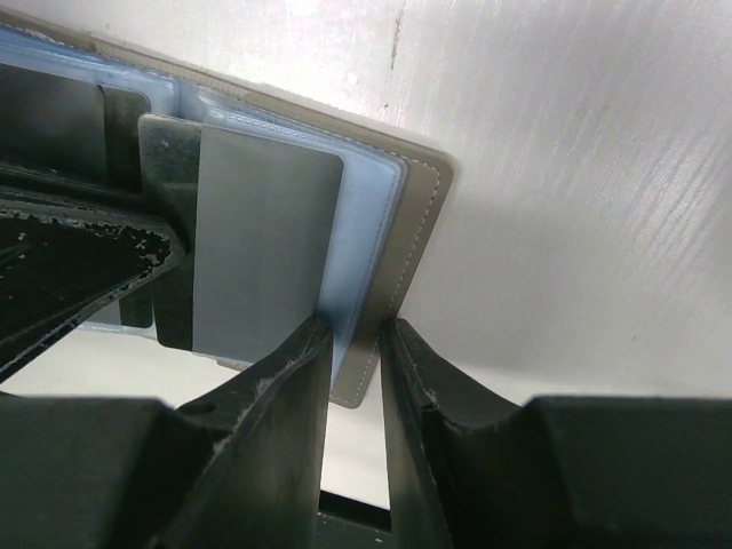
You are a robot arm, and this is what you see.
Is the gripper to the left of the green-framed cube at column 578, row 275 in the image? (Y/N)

I can't answer that: there isn't a green-framed cube in the photo.

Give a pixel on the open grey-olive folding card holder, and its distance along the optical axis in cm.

column 422, row 211, 12.6 centimeters

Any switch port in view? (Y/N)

N

